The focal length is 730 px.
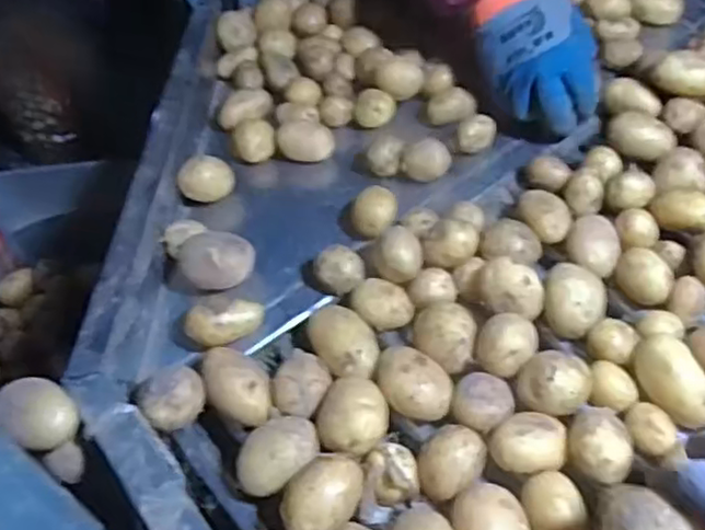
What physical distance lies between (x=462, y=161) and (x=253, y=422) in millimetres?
303

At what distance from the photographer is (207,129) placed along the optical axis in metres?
0.713

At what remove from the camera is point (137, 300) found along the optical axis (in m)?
0.541

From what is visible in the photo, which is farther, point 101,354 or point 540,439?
point 101,354

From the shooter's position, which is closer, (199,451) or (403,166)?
(199,451)

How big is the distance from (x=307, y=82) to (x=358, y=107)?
65 millimetres

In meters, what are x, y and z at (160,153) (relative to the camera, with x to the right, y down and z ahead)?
(-0.162, -0.094, 0.617)

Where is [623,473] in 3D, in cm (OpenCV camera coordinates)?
(16.1, 12.4, 43.4)

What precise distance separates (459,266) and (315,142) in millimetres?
191

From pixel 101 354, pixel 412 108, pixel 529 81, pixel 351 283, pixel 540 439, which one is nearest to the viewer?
pixel 540 439

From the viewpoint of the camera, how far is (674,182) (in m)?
0.575

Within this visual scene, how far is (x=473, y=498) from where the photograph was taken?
425 millimetres

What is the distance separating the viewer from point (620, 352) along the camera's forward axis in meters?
0.495

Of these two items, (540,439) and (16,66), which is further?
(16,66)

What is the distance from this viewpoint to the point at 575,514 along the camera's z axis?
42.0cm

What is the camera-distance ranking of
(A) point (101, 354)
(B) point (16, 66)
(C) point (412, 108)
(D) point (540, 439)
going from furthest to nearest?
(B) point (16, 66) > (C) point (412, 108) > (A) point (101, 354) > (D) point (540, 439)

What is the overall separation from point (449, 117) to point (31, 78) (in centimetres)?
115.7

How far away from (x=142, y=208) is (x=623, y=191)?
37.5 cm

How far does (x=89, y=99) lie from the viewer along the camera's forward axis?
62.40 inches

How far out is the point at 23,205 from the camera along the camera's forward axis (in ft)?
3.025

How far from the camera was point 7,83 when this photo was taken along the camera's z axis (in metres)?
1.507

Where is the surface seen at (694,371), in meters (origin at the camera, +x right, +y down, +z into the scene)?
(0.217, 0.068, 0.462)

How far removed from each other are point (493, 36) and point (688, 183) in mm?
197
